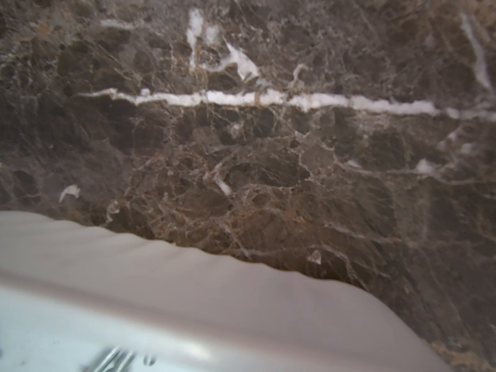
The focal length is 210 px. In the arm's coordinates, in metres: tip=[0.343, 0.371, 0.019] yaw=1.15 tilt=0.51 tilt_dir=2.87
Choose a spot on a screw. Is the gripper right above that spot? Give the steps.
Screw: pixel (106, 357)
Where the gripper would land: (272, 299)
Gap right in the picture ≈ -0.083 m
Gap up in the picture ≈ -0.030 m
Picture right, in the arm's axes = (cos(yaw), sin(yaw)) = (cos(1.15), sin(1.15)) = (0.408, 0.913)
Picture up, in the arm's axes = (-sin(yaw), cos(yaw)) = (-0.913, 0.408)
Move = gap right · picture right + gap up · picture up = -0.083 · (0.408, 0.913) + (-0.030) · (-0.913, 0.408) = (-0.006, -0.088) m
New position = tip + move = (0.343, 0.371) + (-0.006, -0.088) = (0.337, 0.283) m
Length of the move = √((-0.006)² + (-0.088)²) = 0.088 m
Lined up (within 0.02 m)? 0.088 ≥ 0.02, so no
